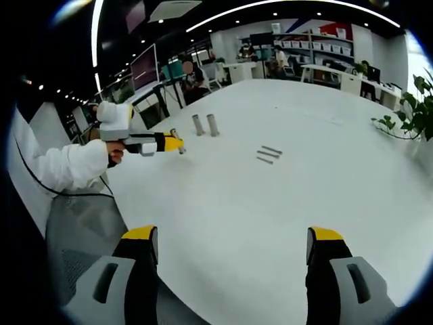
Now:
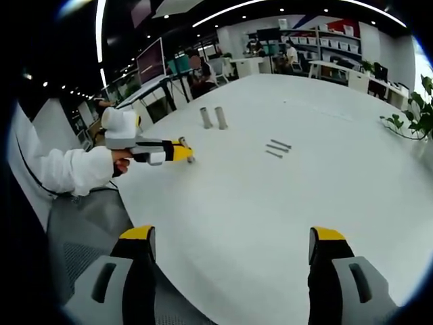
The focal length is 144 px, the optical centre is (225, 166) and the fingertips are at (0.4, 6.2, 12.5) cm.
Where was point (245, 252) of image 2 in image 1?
[239, 255]
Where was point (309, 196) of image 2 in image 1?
[302, 200]
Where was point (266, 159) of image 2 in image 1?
[258, 165]
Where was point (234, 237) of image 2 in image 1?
[228, 241]
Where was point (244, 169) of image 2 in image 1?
[236, 175]
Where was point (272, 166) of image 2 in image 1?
[264, 171]
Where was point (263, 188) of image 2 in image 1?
[255, 194]
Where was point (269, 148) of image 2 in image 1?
[260, 154]
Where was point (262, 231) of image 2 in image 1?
[256, 235]
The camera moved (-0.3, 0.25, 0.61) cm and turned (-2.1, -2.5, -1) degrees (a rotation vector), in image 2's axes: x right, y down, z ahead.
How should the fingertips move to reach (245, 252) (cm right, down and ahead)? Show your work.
Same point in image 1: (239, 255)
Lens distortion: too large to triangulate
Depth ≈ 16.4 cm
Right of the camera ≈ 2.6 cm
Down from the camera ≈ 11.5 cm
From the fingertips = (right, down, depth) − fingertips = (2.6, 11.5, 16.4) − (0.4, 6.2, 12.5) = (2.2, 5.3, 3.9) cm
Between the fingers? no
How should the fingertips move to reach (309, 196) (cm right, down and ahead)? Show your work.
Same point in image 1: (302, 200)
Lens distortion: too large to triangulate
Depth ≈ 19.7 cm
Right of the camera ≈ 13.3 cm
Down from the camera ≈ 4.9 cm
From the fingertips = (right, down, depth) − fingertips = (13.3, 4.9, 19.7) − (0.4, 6.2, 12.5) = (12.9, -1.3, 7.2) cm
Between the fingers? no
